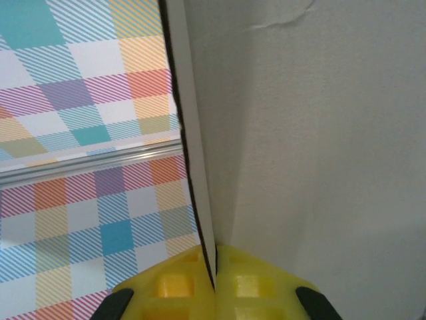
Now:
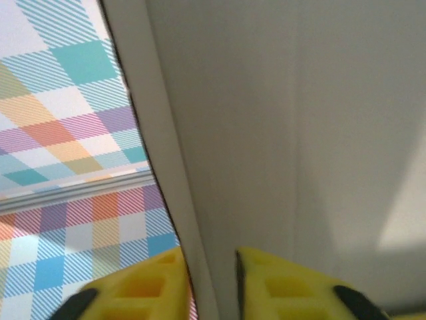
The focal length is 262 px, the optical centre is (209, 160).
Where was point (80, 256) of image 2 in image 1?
[21, 249]
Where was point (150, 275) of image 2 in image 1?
on the gripper
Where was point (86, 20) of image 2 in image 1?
out of view
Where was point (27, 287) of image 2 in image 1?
out of view
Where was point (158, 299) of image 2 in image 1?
on the gripper
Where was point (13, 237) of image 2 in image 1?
out of view
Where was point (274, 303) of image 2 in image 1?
on the gripper
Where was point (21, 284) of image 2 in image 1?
out of view
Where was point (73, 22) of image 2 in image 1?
out of view
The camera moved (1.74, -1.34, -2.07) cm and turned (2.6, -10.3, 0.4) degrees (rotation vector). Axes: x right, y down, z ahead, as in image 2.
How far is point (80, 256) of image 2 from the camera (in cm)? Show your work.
Same point in image 1: (21, 249)
Lens distortion: small
With the camera's turn undone = (21, 249) rotated by (-2.6, 10.3, -0.4) degrees = (83, 254)
Shift in x = 83 - 80 = 3 px, too small to triangulate
Estimated depth ≈ 80.3 cm
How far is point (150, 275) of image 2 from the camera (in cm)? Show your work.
Same point in image 1: it moves with the camera, so can't triangulate
Estimated depth ≈ 7.1 cm
